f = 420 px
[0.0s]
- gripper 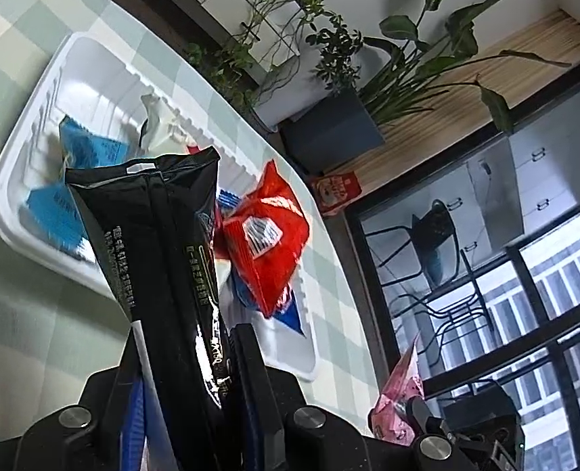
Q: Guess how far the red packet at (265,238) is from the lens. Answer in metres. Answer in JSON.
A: {"estimate_m": 0.28}
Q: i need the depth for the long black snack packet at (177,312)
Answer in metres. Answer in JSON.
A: {"estimate_m": 0.10}
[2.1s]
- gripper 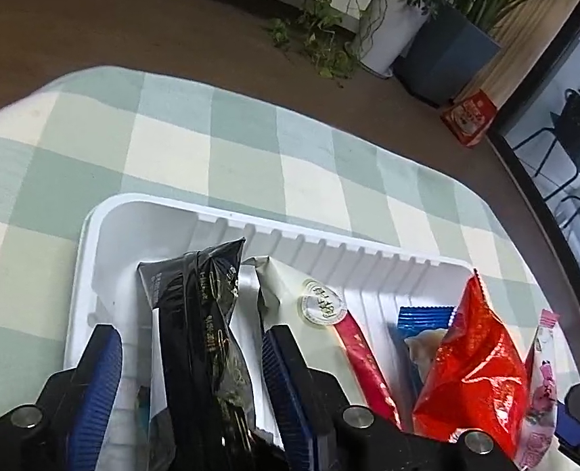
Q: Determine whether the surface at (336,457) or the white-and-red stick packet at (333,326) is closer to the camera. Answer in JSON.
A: {"estimate": "surface at (336,457)"}
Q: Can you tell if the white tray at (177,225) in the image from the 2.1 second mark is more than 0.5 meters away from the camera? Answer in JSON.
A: {"estimate": false}
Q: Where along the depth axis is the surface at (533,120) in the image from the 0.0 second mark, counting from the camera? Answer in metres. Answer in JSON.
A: {"estimate_m": 2.67}
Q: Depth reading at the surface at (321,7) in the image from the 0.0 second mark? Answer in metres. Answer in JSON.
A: {"estimate_m": 2.03}
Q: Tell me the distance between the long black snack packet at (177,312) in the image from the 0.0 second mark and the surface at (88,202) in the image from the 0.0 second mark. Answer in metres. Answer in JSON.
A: {"estimate_m": 0.04}
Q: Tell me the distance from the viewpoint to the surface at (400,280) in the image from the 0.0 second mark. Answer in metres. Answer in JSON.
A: {"estimate_m": 3.15}
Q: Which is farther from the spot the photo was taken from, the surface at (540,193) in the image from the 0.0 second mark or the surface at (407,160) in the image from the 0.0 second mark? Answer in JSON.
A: {"estimate": "surface at (540,193) in the image from the 0.0 second mark"}
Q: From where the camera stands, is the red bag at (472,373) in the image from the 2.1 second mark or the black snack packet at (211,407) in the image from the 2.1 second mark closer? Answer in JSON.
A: {"estimate": "black snack packet"}
